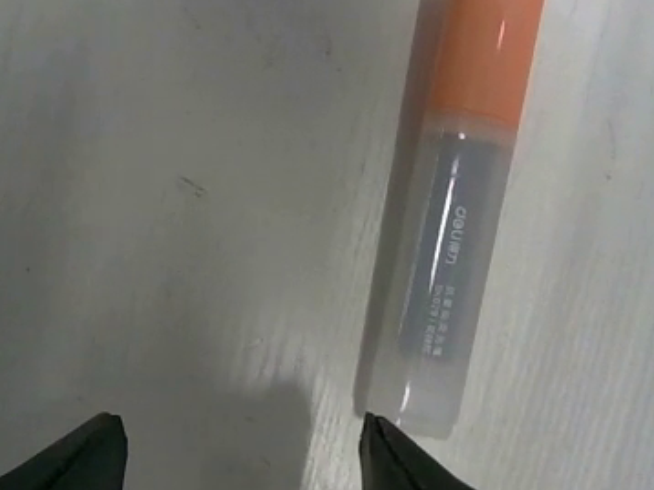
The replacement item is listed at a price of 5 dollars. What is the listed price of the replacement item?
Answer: 5 dollars
Looking at the image, is the orange marker near column 463, row 178 situated on the gripper's left or right? Use a full sentence.
Answer: With the gripper as reference, the orange marker near column 463, row 178 sits to the right.
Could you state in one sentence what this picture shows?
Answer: The picture shows an orange-capped, translucent tube with printed lettering lying on a light-coloured surface in front of two dark gripper fingertips.
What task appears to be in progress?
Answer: The gripper appears to be approaching the capped tube, possibly to pick it up.
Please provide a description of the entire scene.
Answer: A slender, translucent cylindrical tube with an orange cap and a greyish label lies on a pale, faintly streaked surface. The tips of two dark gripper fingers are visible along the bottom edge, and shadows fall across the surface.
Would the gripper still be short of the orange marker near column 463, row 178 after advancing 2 cm in the direction it points? (yes/no)
Answer: Yes.
